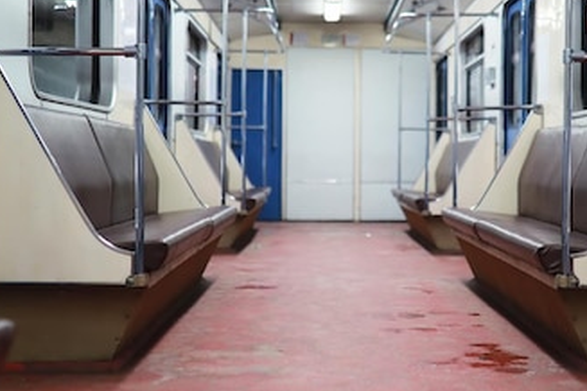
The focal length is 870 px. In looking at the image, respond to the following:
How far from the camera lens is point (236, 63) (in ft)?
42.6

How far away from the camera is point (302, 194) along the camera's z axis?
1307cm

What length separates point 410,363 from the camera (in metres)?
3.89

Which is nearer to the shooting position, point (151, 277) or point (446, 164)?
point (151, 277)

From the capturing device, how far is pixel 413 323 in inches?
191

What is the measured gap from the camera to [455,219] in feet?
19.3

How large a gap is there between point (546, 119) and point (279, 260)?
8.89 feet

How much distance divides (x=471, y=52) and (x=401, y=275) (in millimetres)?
4905

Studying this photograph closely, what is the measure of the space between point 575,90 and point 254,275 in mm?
2832

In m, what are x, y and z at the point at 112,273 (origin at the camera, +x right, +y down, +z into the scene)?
(-0.74, 0.32, 3.66)

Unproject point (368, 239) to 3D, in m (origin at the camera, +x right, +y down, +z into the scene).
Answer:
(0.89, 0.51, 10.14)

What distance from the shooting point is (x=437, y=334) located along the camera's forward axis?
455cm

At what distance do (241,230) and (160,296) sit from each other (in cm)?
465

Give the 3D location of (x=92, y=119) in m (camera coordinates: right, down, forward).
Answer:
(-1.17, -0.45, 5.21)

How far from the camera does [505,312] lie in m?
5.15

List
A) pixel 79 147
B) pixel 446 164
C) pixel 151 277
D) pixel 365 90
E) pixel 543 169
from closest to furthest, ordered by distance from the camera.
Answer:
pixel 151 277 → pixel 79 147 → pixel 543 169 → pixel 446 164 → pixel 365 90

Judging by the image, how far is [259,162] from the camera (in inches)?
515

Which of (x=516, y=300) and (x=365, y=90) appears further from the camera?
(x=365, y=90)

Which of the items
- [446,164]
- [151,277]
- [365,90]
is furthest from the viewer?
[365,90]

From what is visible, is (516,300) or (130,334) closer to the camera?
(130,334)

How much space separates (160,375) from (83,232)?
680mm

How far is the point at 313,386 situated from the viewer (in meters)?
3.50

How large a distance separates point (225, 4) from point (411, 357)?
3648mm
